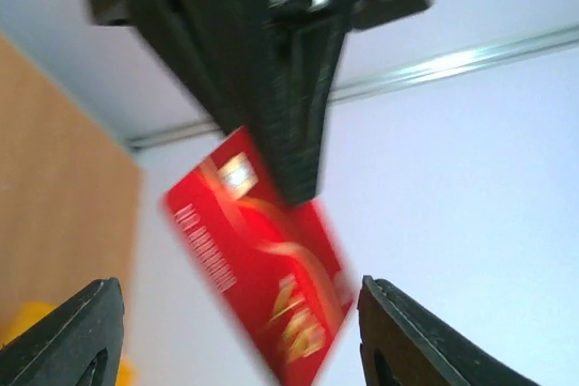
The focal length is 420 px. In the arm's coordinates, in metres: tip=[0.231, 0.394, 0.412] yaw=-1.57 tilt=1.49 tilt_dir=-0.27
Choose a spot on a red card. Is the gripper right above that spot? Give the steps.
Red card: at (267, 255)
Spot straight below the gripper: left of the image
Gap right in the image ≈ 0.020 m
Gap up in the image ≈ 0.026 m
Image right, in the arm's axes = (cos(yaw), sin(yaw)) = (cos(-1.57), sin(-1.57)) = (0.001, -1.000)
Image up, in the arm's axes = (-sin(yaw), cos(yaw)) = (1.000, 0.001)
Move = gap right * image right + gap up * image up = 0.020 * (0.001, -1.000) + 0.026 * (1.000, 0.001) = (0.026, -0.020) m
New position = tip + move = (0.231, 0.394) + (0.026, -0.020) = (0.257, 0.374) m
Length of the move = sqrt(0.026^2 + (-0.020)^2) = 0.033 m
Lined up (within 0.02 m)? 0.033 >= 0.02, so no
